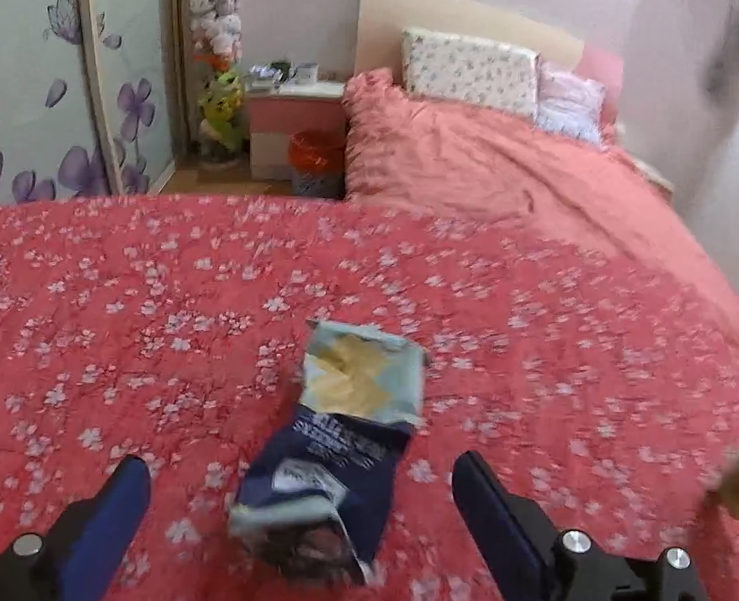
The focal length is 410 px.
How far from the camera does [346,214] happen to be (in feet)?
0.988

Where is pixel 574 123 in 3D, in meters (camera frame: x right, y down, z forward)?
(1.031, -0.888, 1.707)

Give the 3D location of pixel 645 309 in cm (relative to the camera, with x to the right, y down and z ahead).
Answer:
(23.9, -0.1, 29.4)

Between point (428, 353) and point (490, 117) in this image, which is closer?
point (428, 353)

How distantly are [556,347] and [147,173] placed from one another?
1.748 meters

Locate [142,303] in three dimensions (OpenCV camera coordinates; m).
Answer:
(-0.126, -0.001, 0.204)

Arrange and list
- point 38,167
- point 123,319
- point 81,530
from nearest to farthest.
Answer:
point 81,530, point 123,319, point 38,167

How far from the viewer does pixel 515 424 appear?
0.186 meters

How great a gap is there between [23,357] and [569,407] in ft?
0.983

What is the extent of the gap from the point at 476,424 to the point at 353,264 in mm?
124

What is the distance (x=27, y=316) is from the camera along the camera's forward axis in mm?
181

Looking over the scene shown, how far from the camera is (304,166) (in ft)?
5.115

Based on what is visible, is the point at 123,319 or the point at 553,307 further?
the point at 553,307

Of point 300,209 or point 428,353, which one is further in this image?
point 300,209

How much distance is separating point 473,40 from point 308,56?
77.3 centimetres

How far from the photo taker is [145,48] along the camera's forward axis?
1256 mm

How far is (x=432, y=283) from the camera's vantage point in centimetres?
25.6

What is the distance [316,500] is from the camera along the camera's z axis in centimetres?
10.9

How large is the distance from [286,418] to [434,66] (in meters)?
1.803

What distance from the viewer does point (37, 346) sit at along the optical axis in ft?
0.549

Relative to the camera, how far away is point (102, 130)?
108.0 centimetres

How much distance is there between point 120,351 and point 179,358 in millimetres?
33

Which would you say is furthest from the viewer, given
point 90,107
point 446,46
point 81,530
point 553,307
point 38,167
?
point 446,46
